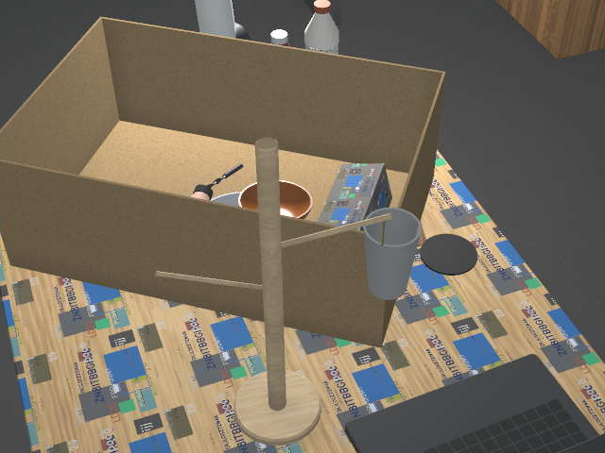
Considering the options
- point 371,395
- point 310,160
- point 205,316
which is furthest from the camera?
point 310,160

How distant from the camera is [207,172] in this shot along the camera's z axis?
64.55 inches

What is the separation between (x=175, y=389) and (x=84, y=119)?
1.825 feet

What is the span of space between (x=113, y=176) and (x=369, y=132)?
0.451m

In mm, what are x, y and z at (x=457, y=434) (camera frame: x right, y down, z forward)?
(204, 275, 1226)

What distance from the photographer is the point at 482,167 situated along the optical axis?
2798 millimetres

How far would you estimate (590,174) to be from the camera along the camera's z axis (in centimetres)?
277.3

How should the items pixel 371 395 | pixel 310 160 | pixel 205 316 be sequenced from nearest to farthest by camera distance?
pixel 371 395 < pixel 205 316 < pixel 310 160

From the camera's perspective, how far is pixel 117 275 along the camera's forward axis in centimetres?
141.5

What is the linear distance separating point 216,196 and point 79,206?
31.0 cm

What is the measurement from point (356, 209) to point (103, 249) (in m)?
0.387

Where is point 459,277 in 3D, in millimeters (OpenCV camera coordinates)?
(245, 80, 1452)

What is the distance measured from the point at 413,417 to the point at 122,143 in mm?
773

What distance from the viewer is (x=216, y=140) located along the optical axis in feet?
5.599

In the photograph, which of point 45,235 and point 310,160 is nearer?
point 45,235

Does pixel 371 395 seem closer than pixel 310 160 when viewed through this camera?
Yes

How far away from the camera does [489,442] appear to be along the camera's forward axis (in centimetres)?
121.6

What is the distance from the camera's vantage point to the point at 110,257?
1.392 meters

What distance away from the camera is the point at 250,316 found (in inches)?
54.67

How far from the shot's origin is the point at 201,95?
1.654 metres

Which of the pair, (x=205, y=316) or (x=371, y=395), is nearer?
(x=371, y=395)

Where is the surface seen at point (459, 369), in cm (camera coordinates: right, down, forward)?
(22.3, 20.3, 132.0)

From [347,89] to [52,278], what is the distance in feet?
1.857
